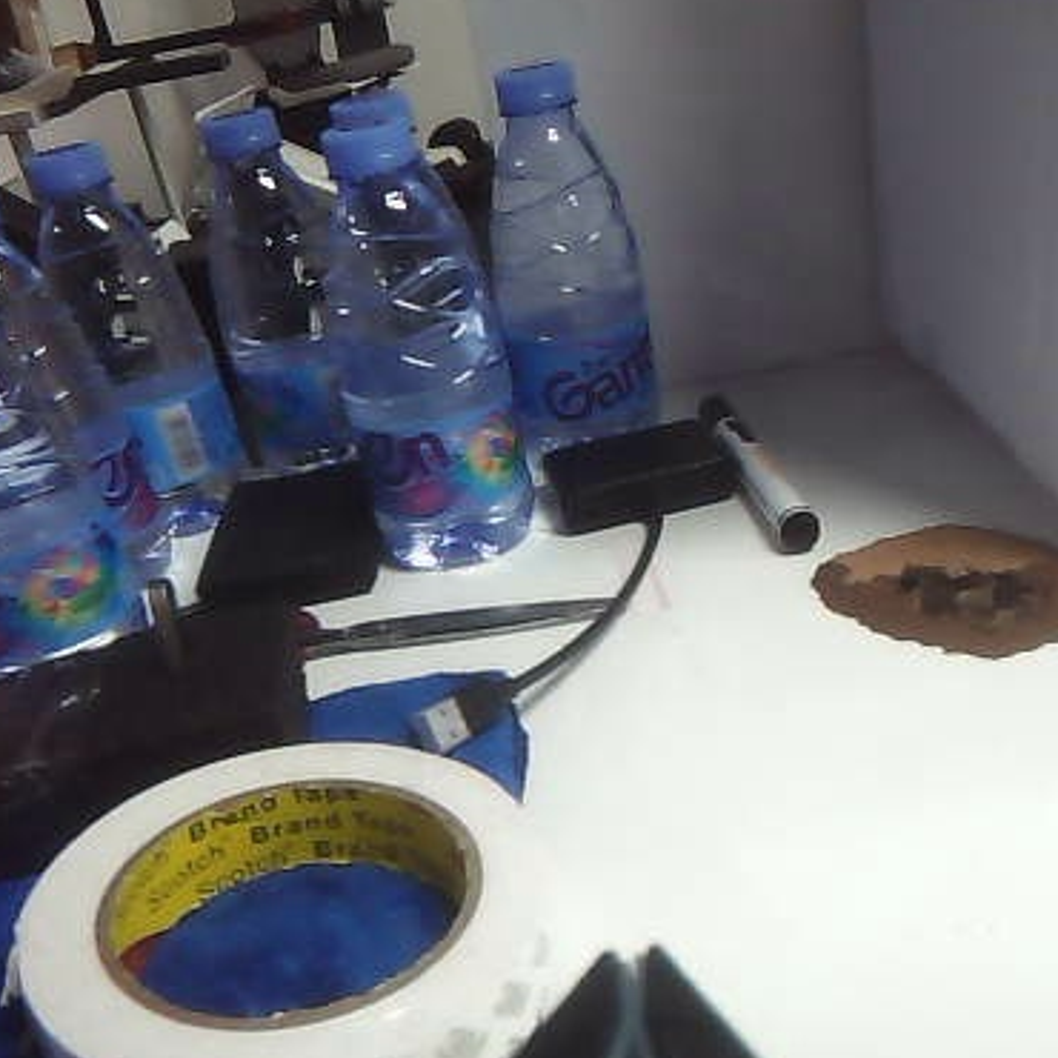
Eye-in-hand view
The real-world width of the bottle near <421, 358> is close to 60 mm.
In this image, the depth of the bottle near <421, 358> is roughly 483 mm.
The object referred to as the bottle near <421, 358> is roughly 161 mm long.
